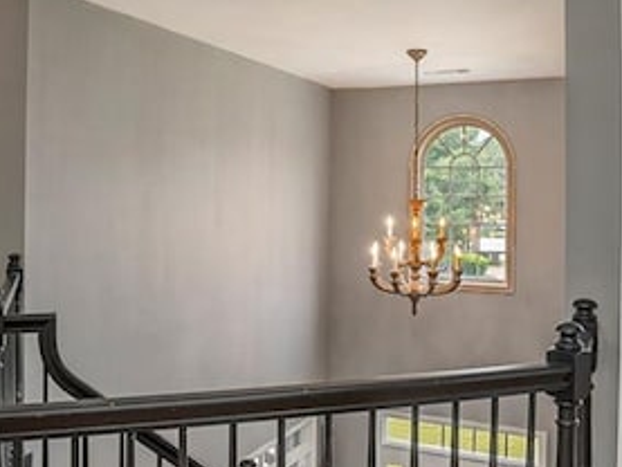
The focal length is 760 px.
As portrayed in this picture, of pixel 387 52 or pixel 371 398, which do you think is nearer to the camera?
pixel 371 398

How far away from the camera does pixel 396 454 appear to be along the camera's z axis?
764cm

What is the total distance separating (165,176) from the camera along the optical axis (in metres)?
5.12

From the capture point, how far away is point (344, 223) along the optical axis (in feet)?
25.5

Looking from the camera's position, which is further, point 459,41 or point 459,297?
point 459,297

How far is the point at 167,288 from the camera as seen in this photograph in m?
5.21

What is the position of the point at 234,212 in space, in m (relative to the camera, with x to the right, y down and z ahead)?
(-0.61, -0.18, 6.05)

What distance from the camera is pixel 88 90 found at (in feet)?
14.2

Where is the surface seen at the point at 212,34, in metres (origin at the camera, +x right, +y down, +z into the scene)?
(-0.69, -1.39, 5.18)

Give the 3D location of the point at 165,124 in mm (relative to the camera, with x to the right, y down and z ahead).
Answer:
(-984, -743, 5079)

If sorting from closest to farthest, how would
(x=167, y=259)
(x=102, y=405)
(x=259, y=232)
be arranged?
(x=102, y=405), (x=167, y=259), (x=259, y=232)

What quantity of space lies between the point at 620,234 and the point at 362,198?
18.1 ft

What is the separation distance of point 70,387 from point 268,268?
3.97m

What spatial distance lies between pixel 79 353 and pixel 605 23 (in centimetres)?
335

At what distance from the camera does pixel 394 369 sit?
297 inches

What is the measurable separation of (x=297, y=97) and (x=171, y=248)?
2384 millimetres

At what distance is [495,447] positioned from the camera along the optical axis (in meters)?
1.64

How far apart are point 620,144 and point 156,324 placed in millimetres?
3603

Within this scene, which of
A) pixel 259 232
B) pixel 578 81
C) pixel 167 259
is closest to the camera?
pixel 578 81

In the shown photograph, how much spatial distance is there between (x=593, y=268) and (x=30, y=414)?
162cm

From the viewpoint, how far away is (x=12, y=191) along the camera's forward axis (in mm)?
3854

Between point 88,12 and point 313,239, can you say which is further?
point 313,239

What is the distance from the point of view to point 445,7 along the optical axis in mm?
4328
